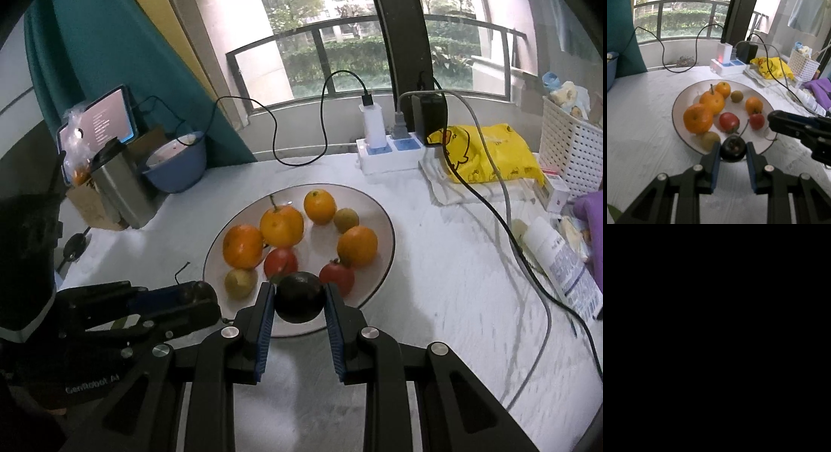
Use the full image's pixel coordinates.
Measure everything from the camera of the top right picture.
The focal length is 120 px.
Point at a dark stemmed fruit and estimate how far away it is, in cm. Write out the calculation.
Location: (733, 148)
Endpoints: (723, 159), (743, 139)
Span in pixels = √((743 - 723)² + (159 - 139)²) = 28 px
Physical span ≈ 2.7 cm
Distance = focal length · physical span / span in pixels = 120 · 2.7 / 28 = 11.6 cm
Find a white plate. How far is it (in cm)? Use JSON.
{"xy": [678, 126], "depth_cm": 15.3}
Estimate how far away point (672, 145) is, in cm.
15.7
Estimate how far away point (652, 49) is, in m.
1.168
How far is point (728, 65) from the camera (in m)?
0.324
